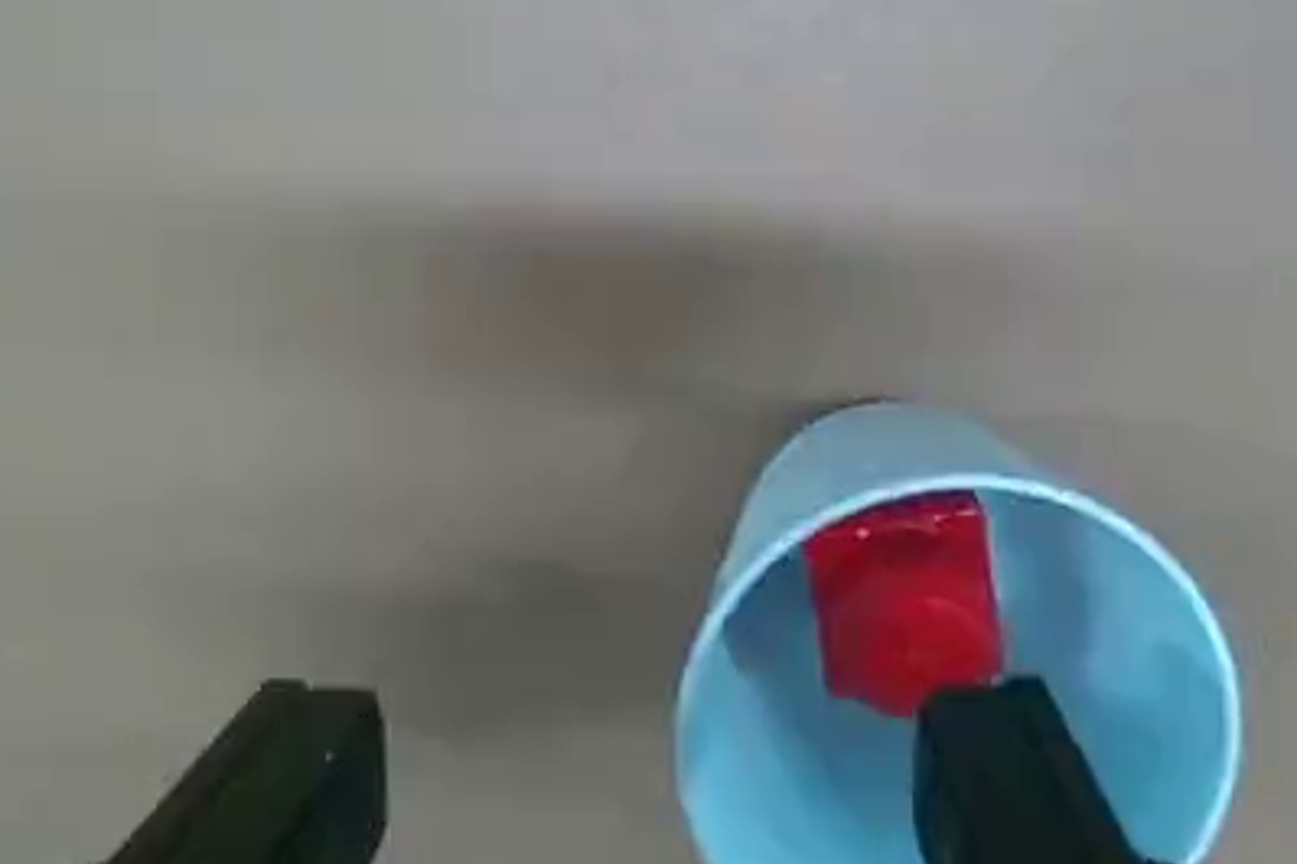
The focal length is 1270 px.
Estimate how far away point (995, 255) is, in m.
0.240
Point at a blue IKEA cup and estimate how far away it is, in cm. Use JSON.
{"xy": [813, 819], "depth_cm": 20.0}
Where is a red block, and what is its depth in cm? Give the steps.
Position in the image: (901, 598)
Edges: (817, 623), (994, 594)
Span in pixels = sqrt((994 - 817)^2 + (623 - 594)^2) = 179 px
Physical span ≈ 2.9 cm
Distance from the camera = focal length * physical span / span in pixels = 1270 * 2.9 / 179 = 20.6 cm
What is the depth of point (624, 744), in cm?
25.6
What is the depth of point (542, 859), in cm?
26.0
